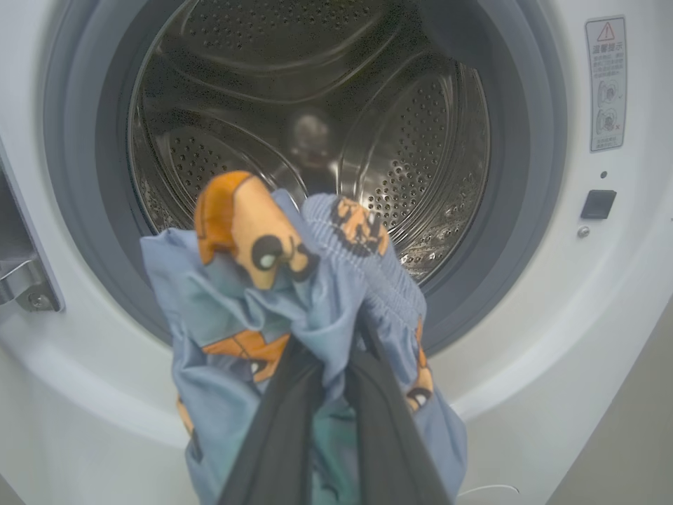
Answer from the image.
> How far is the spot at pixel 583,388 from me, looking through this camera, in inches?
11.1 inches
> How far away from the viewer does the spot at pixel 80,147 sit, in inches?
7.8 inches
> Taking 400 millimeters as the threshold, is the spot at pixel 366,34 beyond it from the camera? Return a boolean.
True
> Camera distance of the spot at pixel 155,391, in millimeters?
280 millimeters
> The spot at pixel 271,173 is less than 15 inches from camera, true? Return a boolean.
False
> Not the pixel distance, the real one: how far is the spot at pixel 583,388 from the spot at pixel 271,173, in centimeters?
50.1 centimeters
